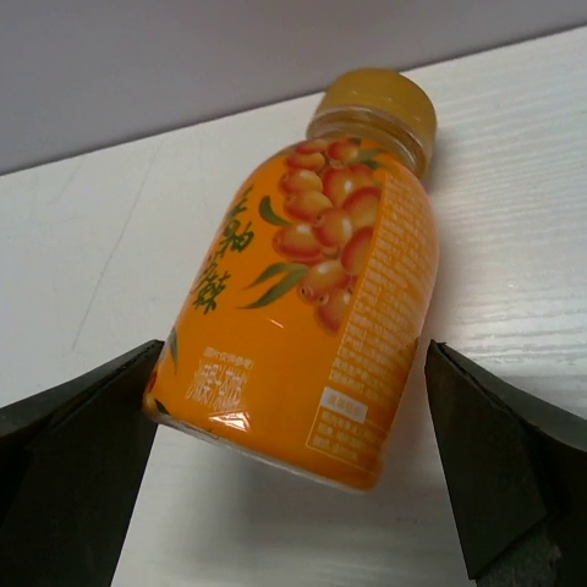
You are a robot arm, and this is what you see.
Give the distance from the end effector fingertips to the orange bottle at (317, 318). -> 4.8 cm, roughly.
